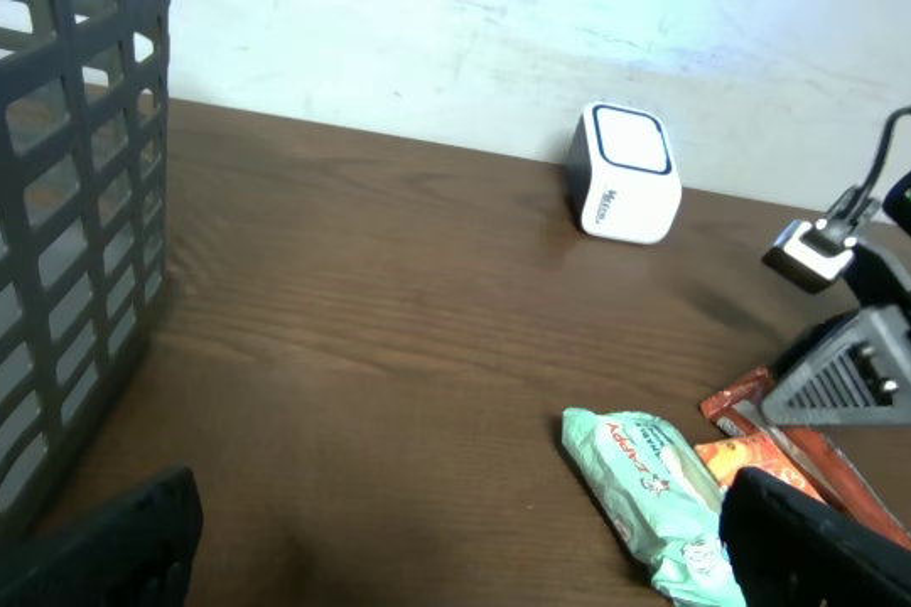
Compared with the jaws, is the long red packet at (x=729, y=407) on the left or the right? right
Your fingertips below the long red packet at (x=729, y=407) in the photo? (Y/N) Y
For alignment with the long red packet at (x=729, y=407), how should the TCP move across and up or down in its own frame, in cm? right: 17.4 cm; down: 13.9 cm
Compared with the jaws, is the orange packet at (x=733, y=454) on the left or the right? right
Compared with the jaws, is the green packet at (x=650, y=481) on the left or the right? right
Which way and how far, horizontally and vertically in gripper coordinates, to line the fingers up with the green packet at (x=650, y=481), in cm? right: 9.2 cm; down: 11.6 cm
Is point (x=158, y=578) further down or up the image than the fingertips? down
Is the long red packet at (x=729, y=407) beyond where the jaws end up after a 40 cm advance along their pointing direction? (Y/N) N
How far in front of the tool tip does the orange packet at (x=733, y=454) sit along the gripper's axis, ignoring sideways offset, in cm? 16.3 cm
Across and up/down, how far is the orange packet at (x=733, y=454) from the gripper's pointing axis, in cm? right: 15.2 cm; down: 13.4 cm
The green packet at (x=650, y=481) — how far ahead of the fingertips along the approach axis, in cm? 12.5 cm
